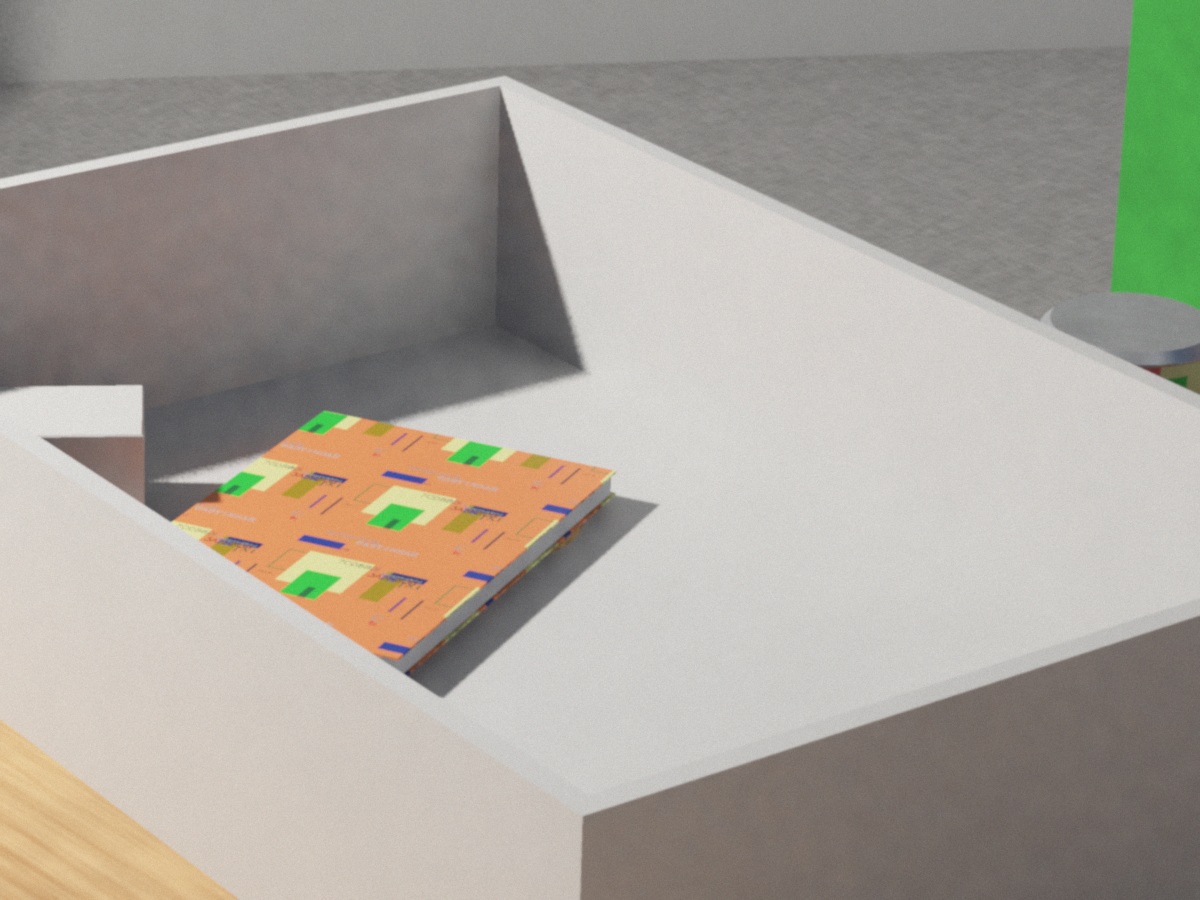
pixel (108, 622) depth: 5.1 feet
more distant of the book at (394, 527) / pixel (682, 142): pixel (682, 142)
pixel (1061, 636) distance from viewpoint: 5.7 feet
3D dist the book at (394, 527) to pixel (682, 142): 10.4 feet
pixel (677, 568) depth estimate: 5.8 feet
